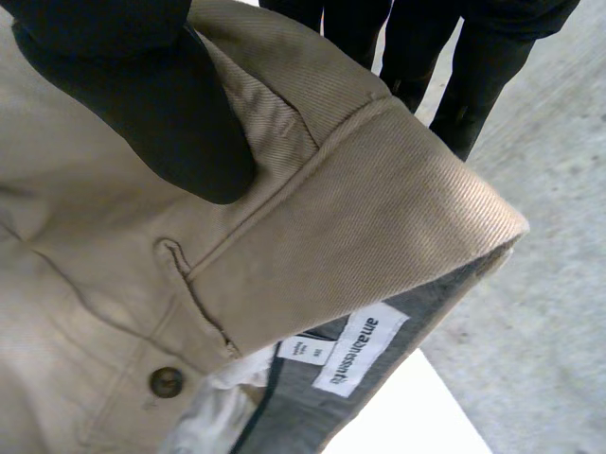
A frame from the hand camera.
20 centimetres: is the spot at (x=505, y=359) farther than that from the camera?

yep

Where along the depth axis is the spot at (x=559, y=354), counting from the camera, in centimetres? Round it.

53

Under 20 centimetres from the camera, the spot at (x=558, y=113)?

nope

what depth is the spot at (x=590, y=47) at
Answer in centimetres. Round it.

53

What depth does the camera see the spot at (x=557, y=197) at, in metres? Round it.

0.54

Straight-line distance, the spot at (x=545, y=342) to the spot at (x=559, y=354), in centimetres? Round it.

2

